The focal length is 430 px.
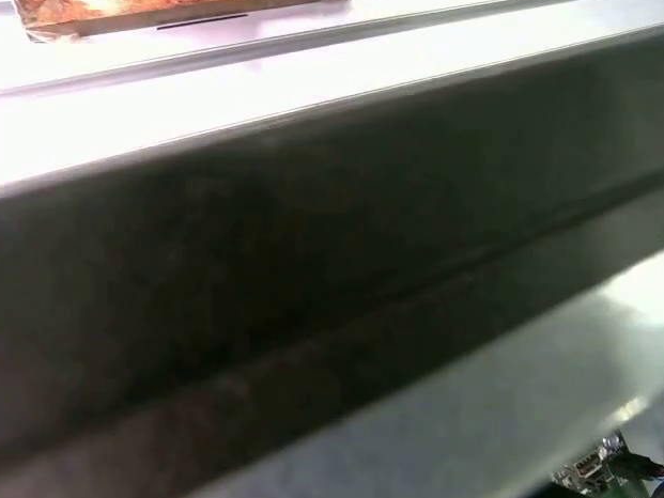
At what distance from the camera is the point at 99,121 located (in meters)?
0.176

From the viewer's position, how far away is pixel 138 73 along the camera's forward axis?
18.6 centimetres

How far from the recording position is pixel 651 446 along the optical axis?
0.715ft

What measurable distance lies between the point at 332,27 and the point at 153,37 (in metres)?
0.088

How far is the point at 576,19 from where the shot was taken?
0.898 ft

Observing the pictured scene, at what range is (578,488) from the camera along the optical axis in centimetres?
18.7

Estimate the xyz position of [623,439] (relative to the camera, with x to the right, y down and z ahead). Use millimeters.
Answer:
(138, 90, 199)

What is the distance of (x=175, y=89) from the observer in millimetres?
189

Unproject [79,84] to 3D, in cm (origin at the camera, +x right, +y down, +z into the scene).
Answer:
(-10.7, -7.0, 17.8)

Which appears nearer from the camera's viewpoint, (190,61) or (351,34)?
(190,61)

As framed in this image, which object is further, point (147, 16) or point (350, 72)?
point (350, 72)

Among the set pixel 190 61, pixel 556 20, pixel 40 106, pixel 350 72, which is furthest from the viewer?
pixel 556 20

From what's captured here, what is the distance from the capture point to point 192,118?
0.188 metres

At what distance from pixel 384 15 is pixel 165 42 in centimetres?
11.6

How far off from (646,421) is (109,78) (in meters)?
0.311

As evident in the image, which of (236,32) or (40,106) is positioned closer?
(40,106)

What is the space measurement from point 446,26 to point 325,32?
7.4 cm

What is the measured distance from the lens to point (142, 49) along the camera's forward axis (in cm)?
18.9

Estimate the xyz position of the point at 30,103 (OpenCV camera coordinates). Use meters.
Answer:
(-0.123, -0.060, 0.170)

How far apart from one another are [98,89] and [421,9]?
0.574 feet

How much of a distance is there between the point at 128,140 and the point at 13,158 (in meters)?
0.043

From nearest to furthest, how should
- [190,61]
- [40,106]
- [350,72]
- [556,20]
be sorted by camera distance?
[40,106] → [190,61] → [350,72] → [556,20]

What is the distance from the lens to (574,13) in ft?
0.898
